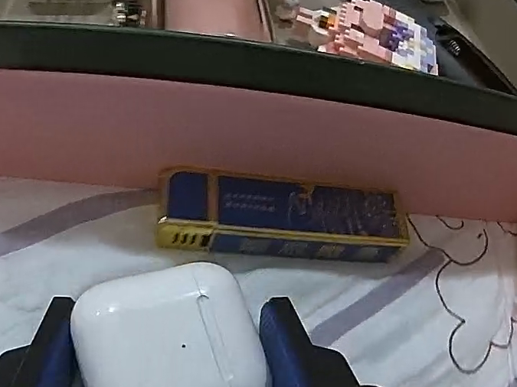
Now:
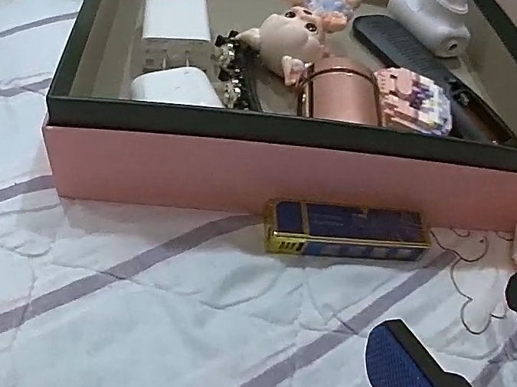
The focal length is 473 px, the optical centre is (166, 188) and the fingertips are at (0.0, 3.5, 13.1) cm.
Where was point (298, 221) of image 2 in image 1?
[202, 201]
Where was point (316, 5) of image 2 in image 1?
out of view
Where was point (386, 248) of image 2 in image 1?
[341, 245]
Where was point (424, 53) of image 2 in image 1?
out of view
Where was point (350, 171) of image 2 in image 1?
[285, 128]
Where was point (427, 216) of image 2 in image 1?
[404, 198]
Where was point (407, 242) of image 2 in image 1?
[374, 237]
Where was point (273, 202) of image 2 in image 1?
[167, 172]
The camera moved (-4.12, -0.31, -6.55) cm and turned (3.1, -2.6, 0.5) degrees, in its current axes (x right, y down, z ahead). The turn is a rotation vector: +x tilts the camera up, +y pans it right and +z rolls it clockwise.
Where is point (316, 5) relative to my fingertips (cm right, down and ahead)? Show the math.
Match in image 1: out of view, so can't triangulate
Depth by eye ≈ 25.4 cm
Right of the camera ≈ 8.8 cm
Down from the camera ≈ -10.8 cm
Offset = (right, down, depth) - fingertips = (8.8, -10.8, 25.4) - (0.0, 3.5, 13.1) = (8.8, -14.3, 12.3) cm
Between the fingers? no
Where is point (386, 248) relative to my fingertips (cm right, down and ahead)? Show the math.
Match in image 1: (341, 245)
Lens distortion: too large to triangulate
Depth by eye ≈ 19.7 cm
Right of the camera ≈ 10.0 cm
Down from the camera ≈ 2.7 cm
Offset = (right, down, depth) - fingertips = (10.0, 2.7, 19.7) - (0.0, 3.5, 13.1) = (10.0, -0.8, 6.6) cm
Between the fingers? no
